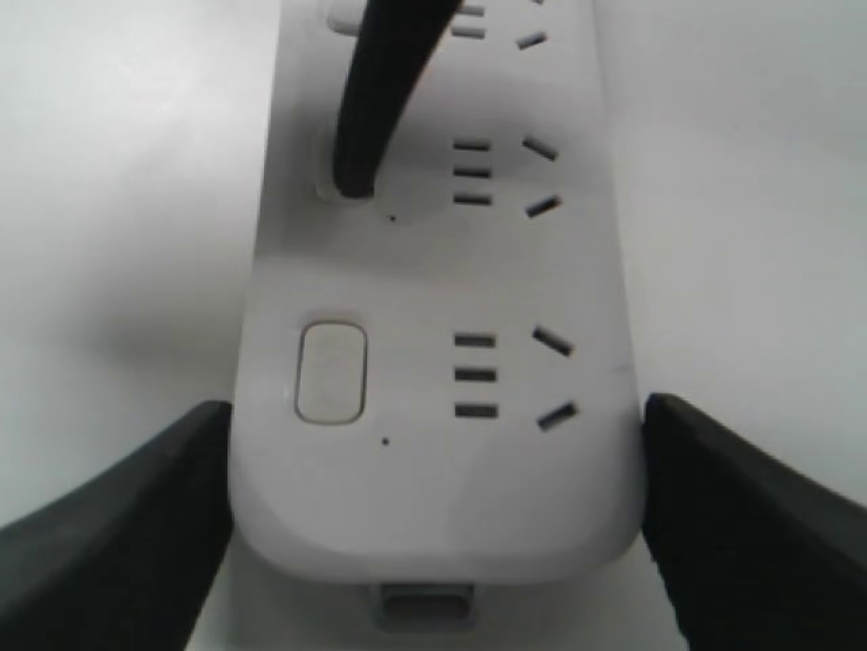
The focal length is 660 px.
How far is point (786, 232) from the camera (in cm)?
16.5
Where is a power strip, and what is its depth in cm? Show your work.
Pixel: (435, 430)
Edges: (248, 292), (623, 292)
Apparent span = 623 - 248 = 375 px
Actual span ~ 6.7 cm
Depth = focal length * actual span / apparent span = 660 * 6.7 / 375 = 11.8 cm
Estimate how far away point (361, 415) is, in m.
0.107
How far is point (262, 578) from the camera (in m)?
0.124
